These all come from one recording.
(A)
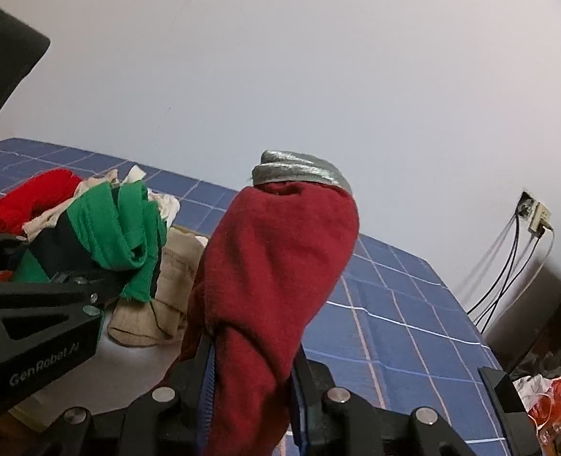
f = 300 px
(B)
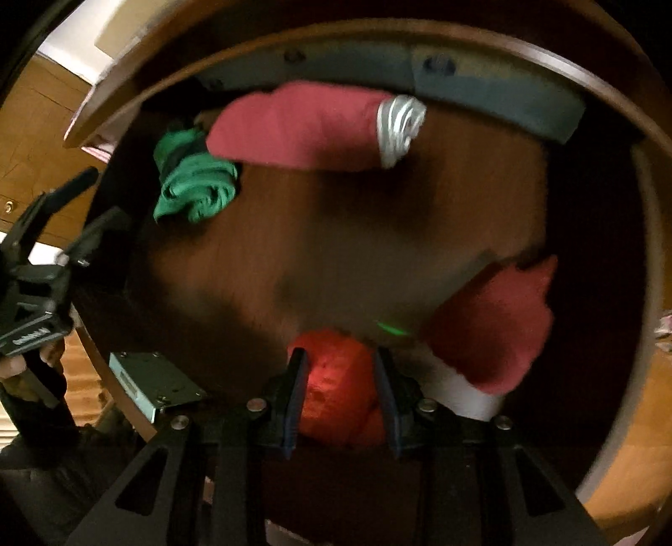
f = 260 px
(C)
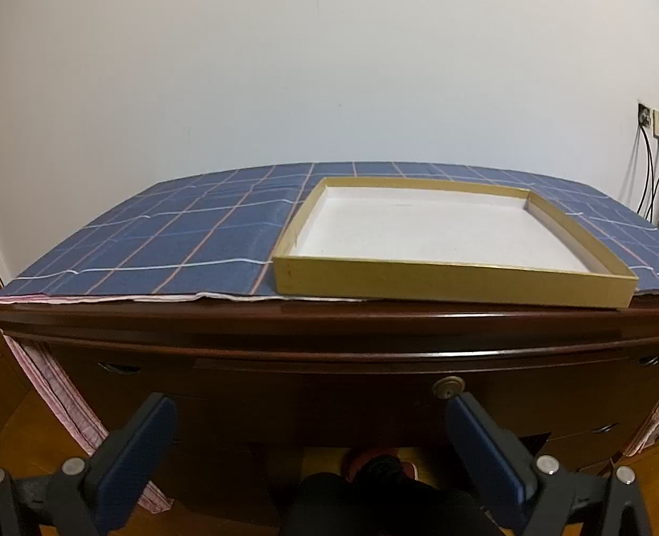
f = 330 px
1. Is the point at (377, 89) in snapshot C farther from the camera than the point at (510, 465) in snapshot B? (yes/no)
yes
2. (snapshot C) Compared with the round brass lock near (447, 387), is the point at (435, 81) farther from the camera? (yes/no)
yes
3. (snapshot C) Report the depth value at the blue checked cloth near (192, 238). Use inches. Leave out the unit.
14.3
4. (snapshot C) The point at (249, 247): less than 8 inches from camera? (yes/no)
no
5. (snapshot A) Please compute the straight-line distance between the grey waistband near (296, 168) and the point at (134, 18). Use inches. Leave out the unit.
24.1
